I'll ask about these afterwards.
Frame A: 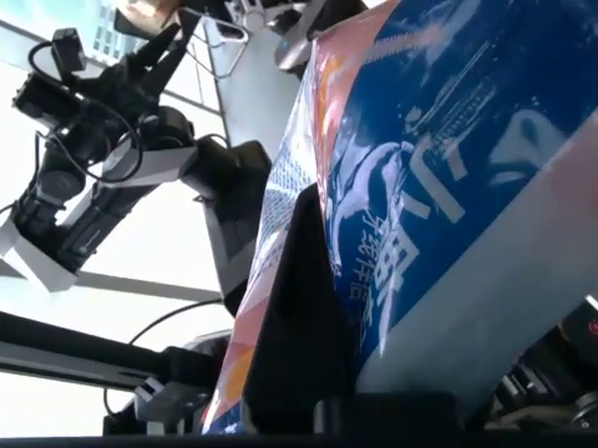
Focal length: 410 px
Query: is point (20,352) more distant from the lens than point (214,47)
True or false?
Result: False
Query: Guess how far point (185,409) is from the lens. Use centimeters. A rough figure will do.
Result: 42 centimetres
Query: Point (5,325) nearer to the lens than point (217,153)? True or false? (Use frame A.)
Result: True
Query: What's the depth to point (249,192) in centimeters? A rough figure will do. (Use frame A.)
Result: 65 centimetres
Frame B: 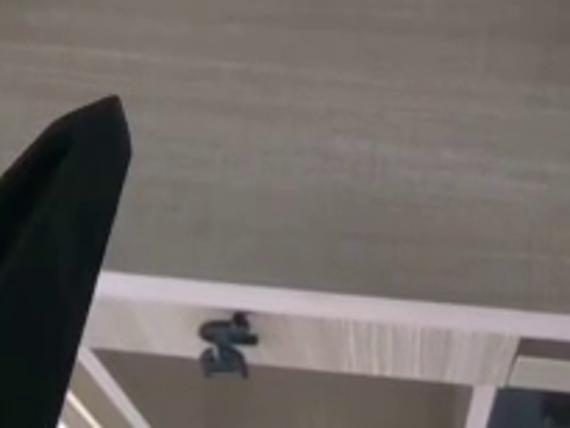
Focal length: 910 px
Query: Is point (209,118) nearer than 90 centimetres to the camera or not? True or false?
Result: True
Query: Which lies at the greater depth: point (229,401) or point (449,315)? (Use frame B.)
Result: Point (229,401)
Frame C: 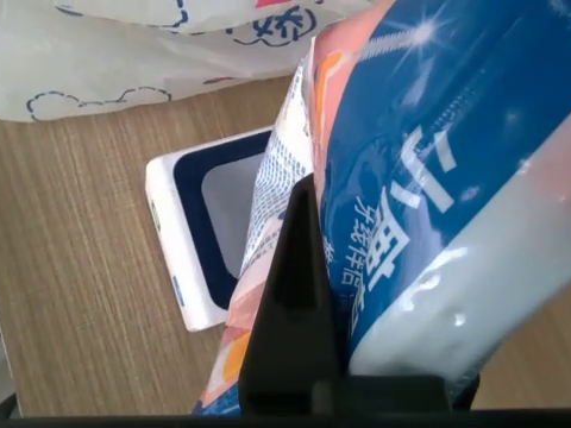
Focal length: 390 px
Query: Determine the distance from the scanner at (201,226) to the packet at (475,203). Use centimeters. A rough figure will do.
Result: 16 centimetres
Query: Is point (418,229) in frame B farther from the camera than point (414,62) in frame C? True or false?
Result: True
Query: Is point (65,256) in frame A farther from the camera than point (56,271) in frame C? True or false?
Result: True
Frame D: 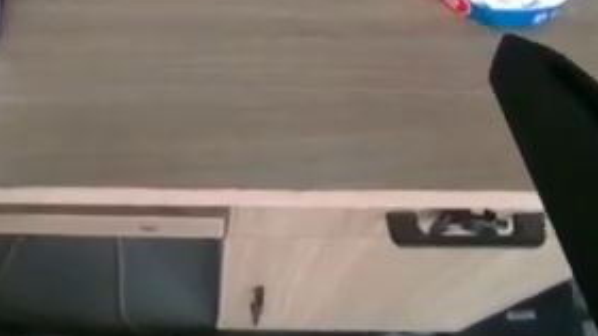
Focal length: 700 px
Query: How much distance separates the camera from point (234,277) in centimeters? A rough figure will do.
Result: 66 centimetres
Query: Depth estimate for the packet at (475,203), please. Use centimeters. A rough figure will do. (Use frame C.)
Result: 6 centimetres
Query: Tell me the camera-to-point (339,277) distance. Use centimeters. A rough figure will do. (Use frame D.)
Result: 67 centimetres
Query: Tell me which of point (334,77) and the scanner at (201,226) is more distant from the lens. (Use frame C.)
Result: The scanner at (201,226)
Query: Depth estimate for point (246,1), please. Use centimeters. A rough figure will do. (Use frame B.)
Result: 51 centimetres
